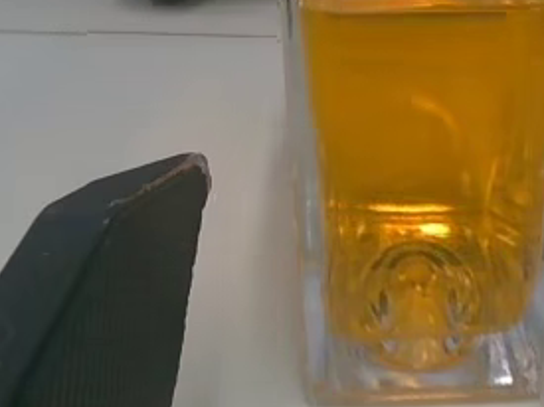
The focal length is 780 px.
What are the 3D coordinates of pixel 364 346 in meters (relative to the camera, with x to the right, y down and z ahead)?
(0.019, 0.029, 0.160)

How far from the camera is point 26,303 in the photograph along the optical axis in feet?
0.23

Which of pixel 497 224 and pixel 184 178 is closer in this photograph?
pixel 184 178

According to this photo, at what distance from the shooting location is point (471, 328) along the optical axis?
0.15 metres

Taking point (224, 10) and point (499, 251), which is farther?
point (224, 10)

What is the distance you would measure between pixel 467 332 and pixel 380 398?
0.078ft

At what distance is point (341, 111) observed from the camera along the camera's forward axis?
0.13m

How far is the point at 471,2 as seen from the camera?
0.12 metres

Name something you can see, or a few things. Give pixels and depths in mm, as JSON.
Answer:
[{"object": "square bottle", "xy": [444, 78], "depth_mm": 124}]

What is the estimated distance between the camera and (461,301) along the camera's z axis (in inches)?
5.96

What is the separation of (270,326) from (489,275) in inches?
2.30

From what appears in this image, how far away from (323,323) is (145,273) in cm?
8.1

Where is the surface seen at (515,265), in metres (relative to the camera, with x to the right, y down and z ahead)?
(0.046, 0.012, 0.146)

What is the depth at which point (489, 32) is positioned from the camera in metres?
0.12

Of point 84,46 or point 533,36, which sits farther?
point 84,46

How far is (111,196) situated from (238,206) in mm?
139

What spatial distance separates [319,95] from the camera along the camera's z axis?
0.13 metres

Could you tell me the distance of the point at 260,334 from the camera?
0.18 metres
